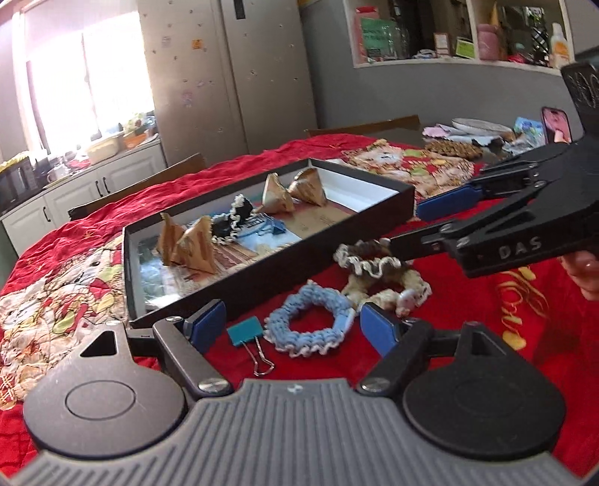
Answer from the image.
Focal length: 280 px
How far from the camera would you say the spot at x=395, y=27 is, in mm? 1004 mm
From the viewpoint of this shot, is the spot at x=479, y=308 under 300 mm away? yes
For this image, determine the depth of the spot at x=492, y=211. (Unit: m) 0.12 m
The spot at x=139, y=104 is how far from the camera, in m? 1.69 m
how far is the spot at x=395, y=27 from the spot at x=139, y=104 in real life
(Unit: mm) 1810 mm
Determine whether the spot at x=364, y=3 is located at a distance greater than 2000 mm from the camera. no
